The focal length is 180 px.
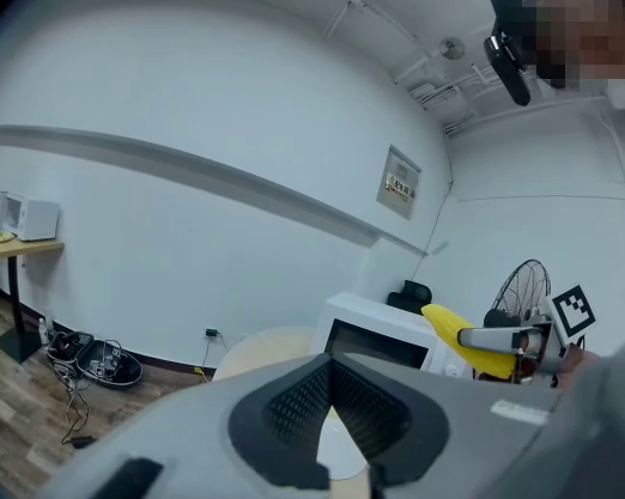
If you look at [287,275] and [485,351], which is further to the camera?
[287,275]

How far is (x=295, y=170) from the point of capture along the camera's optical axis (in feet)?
3.585

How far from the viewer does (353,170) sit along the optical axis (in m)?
1.245

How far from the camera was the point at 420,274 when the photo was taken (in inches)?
66.75

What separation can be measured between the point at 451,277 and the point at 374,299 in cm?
79.5

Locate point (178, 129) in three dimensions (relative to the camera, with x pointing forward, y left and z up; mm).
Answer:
(827, 766, 699)

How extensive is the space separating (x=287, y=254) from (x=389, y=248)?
0.869 meters

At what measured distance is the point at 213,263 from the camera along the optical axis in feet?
3.576

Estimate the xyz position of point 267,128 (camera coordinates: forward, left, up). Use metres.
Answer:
(1.011, 0.281, 0.747)

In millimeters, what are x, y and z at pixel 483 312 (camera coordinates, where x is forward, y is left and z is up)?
(1057, -1391, -491)

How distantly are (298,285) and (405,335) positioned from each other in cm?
97.5

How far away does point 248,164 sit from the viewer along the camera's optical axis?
0.991 meters

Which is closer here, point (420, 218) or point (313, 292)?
point (313, 292)

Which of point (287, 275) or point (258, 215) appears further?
point (287, 275)

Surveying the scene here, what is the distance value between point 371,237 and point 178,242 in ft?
4.714

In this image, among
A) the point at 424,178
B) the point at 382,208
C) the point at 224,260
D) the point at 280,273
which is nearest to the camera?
the point at 224,260

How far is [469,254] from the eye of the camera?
1300mm

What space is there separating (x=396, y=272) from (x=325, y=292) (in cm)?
69.9

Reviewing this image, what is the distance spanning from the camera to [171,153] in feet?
2.988

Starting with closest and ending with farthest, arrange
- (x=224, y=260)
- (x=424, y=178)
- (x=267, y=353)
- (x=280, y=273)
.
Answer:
1. (x=267, y=353)
2. (x=224, y=260)
3. (x=280, y=273)
4. (x=424, y=178)

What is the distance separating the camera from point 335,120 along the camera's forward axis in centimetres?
116.5

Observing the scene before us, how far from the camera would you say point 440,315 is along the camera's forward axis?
0.690 ft

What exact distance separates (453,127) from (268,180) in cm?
213.1
